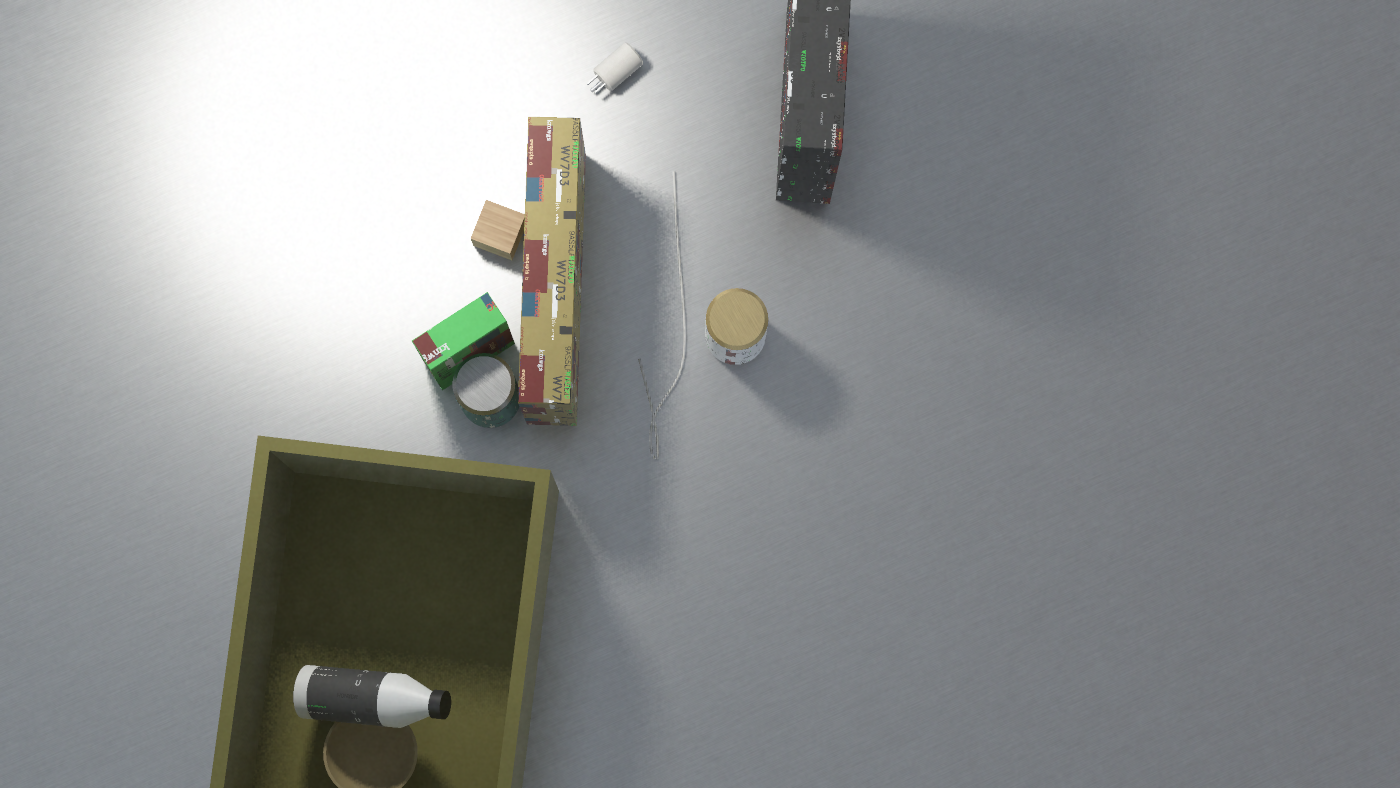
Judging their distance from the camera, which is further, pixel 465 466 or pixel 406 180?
pixel 406 180

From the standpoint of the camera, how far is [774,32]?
3603 millimetres

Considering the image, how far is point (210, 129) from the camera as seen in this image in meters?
3.587

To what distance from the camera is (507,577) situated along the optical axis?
3.523m

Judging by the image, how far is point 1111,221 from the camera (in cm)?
357.8

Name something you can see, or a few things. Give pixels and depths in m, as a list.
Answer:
- bottle (366, 697): 3.396 m
- box (463, 338): 3.391 m

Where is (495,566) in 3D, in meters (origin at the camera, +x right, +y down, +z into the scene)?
(-0.220, 0.186, 3.524)

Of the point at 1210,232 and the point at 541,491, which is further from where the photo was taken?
the point at 1210,232

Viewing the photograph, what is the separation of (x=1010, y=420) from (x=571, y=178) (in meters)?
0.558

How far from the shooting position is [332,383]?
11.653ft

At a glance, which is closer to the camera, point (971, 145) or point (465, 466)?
point (465, 466)

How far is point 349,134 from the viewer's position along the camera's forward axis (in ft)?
11.767

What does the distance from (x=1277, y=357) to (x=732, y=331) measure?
60.8 cm

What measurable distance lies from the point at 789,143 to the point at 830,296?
32.0 centimetres

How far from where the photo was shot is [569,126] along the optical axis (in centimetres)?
339.3

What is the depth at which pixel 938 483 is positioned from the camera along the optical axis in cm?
354.0

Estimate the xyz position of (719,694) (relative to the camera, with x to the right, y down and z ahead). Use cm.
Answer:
(2.1, 32.3, 351.1)

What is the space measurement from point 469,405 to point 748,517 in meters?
0.336
